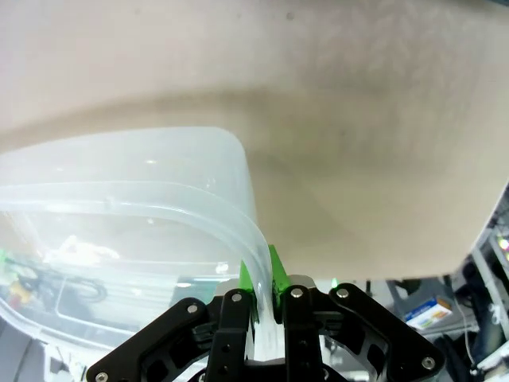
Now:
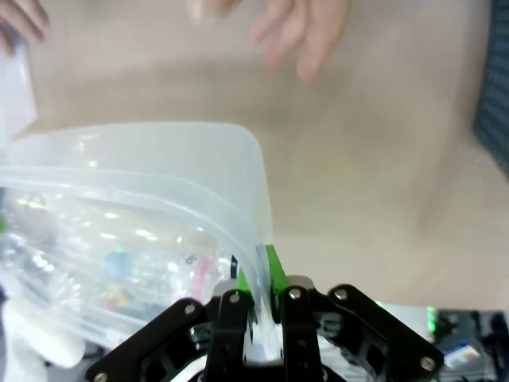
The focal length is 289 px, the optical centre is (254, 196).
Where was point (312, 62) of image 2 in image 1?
out of view
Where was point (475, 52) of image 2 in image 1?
out of view
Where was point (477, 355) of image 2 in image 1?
[449, 312]
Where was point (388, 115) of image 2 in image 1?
out of view
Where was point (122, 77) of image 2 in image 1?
out of view
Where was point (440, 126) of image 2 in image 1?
out of view
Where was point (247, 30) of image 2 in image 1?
out of view
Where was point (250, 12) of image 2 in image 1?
out of view
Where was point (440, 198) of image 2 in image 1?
[180, 75]
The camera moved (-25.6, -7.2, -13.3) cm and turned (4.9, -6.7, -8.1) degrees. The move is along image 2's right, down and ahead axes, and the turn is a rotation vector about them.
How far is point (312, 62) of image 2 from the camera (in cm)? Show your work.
In image 1: out of view, so can't triangulate
Depth ~ 27.8 cm
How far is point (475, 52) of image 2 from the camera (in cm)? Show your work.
In image 1: out of view, so can't triangulate
Depth ~ 21.5 cm
